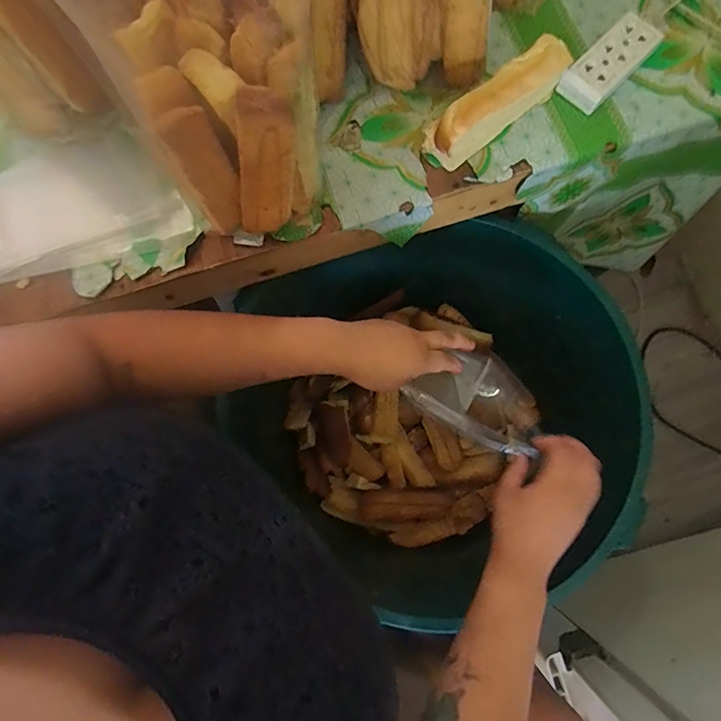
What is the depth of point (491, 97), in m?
0.40
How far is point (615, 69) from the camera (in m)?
0.43
